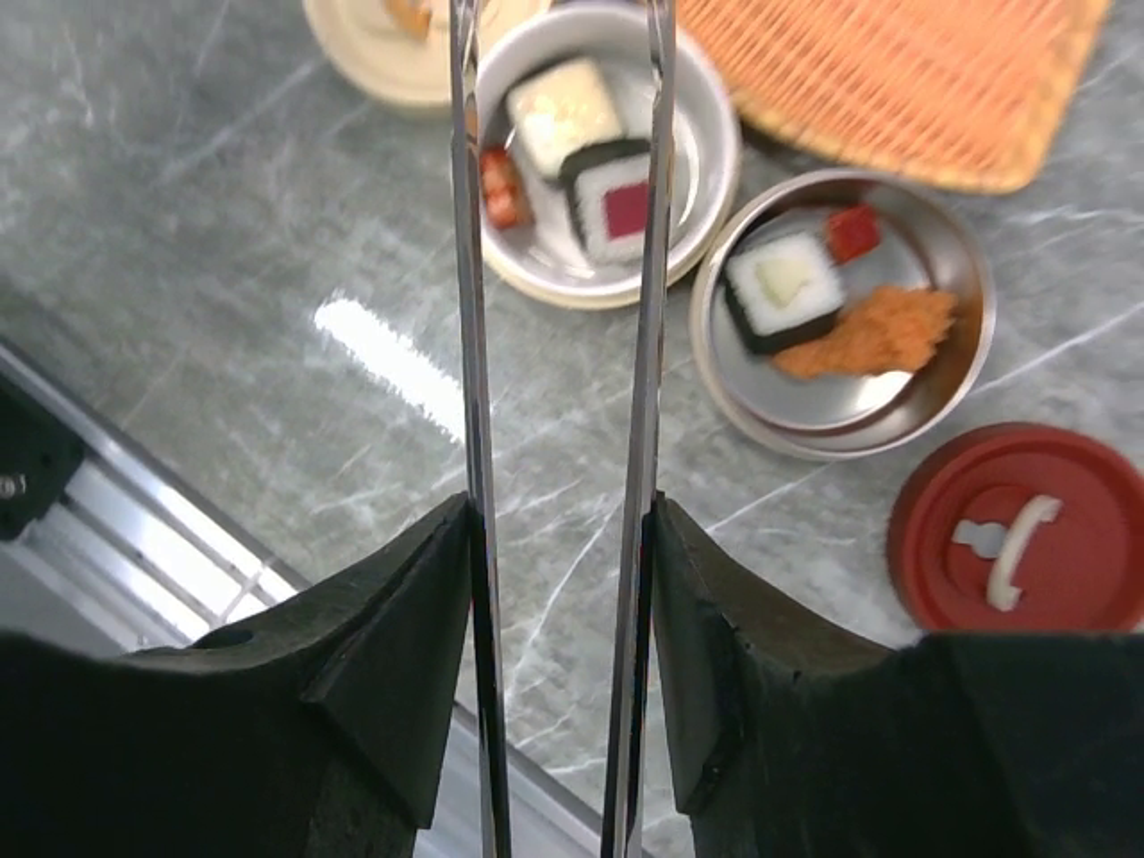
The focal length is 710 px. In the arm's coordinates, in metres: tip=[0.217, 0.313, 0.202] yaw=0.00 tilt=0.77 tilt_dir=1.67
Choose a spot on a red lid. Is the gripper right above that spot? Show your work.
Red lid: pixel (1030, 508)
Spot straight below the gripper: (617, 421)
Gap right in the picture ≈ 0.178 m
Gap up in the picture ≈ -0.032 m
Picture right, in the arm's axes = (cos(yaw), sin(yaw)) = (cos(0.00), sin(0.00)) = (1.000, 0.000)
Picture up, in the arm's axes = (-sin(yaw), cos(yaw)) = (0.000, 1.000)
Move = gap right × picture right + gap up × picture up = 0.178 × (1.000, 0.000) + (-0.032) × (0.000, 1.000) = (0.178, -0.032) m
Goal = tip + move = (0.217, 0.313) + (0.178, -0.032) = (0.395, 0.281) m
Length of the move = √(0.178² + (-0.032)²) = 0.181 m
Lined up (within 0.02 m)? 0.181 ≥ 0.02, so no
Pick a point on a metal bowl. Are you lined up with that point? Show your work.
Metal bowl: pixel (824, 419)
Spot straight below the gripper: (617, 421)
Gap right in the picture ≈ 0.096 m
Gap up in the picture ≈ 0.003 m
Picture right, in the arm's axes = (cos(yaw), sin(yaw)) = (cos(0.00), sin(0.00)) = (1.000, 0.000)
Picture up, in the arm's axes = (-sin(yaw), cos(yaw)) = (0.000, 1.000)
Move = gap right × picture right + gap up × picture up = 0.096 × (1.000, 0.000) + 0.003 × (0.000, 1.000) = (0.096, 0.003) m
Goal = tip + move = (0.217, 0.313) + (0.096, 0.003) = (0.313, 0.316) m
Length of the move = √(0.096² + 0.003²) = 0.096 m
Lined up (within 0.02 m)? 0.096 ≥ 0.02, so no
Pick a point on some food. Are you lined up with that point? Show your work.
Food: pixel (562, 111)
Spot straight below the gripper: (617, 421)
Gap right in the picture ≈ -0.021 m
Gap up in the picture ≈ 0.131 m
Picture right, in the arm's axes = (cos(yaw), sin(yaw)) = (cos(0.00), sin(0.00)) = (1.000, 0.000)
Picture up, in the arm's axes = (-sin(yaw), cos(yaw)) = (0.000, 1.000)
Move = gap right × picture right + gap up × picture up = -0.021 × (1.000, 0.000) + 0.131 × (0.000, 1.000) = (-0.021, 0.131) m
Goal = tip + move = (0.217, 0.313) + (-0.021, 0.131) = (0.196, 0.444) m
Length of the move = √((-0.021)² + 0.131²) = 0.133 m
Lined up (within 0.02 m)? 0.133 ≥ 0.02, so no
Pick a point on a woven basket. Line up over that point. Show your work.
Woven basket: pixel (948, 93)
Spot straight below the gripper: (617, 421)
Gap right in the picture ≈ 0.139 m
Gap up in the picture ≈ 0.141 m
Picture right, in the arm's axes = (cos(yaw), sin(yaw)) = (cos(0.00), sin(0.00)) = (1.000, 0.000)
Picture up, in the arm's axes = (-sin(yaw), cos(yaw)) = (0.000, 1.000)
Move = gap right × picture right + gap up × picture up = 0.139 × (1.000, 0.000) + 0.141 × (0.000, 1.000) = (0.139, 0.141) m
Goal = tip + move = (0.217, 0.313) + (0.139, 0.141) = (0.356, 0.454) m
Length of the move = √(0.139² + 0.141²) = 0.198 m
Lined up before the move (within 0.02 m)? 0.198 ≥ 0.02, so no
